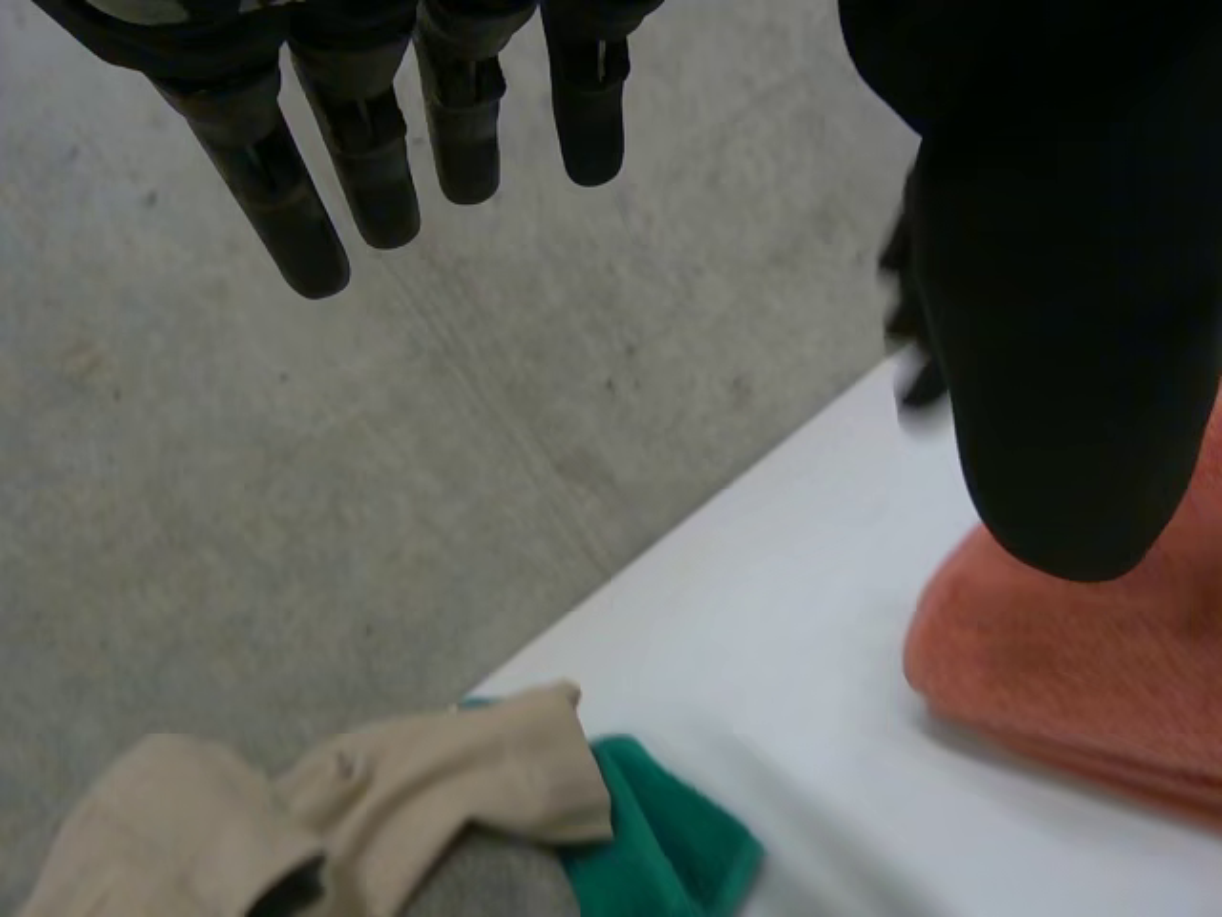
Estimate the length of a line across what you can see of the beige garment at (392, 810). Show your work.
Physical span ~ 22.4 cm
Edge pixels: (50, 854), (601, 784)
Span in the image = sqrt((601 - 50)**2 + (854 - 784)**2) = 555 px
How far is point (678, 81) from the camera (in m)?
0.732
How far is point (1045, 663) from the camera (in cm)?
24.9
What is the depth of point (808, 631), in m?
0.421
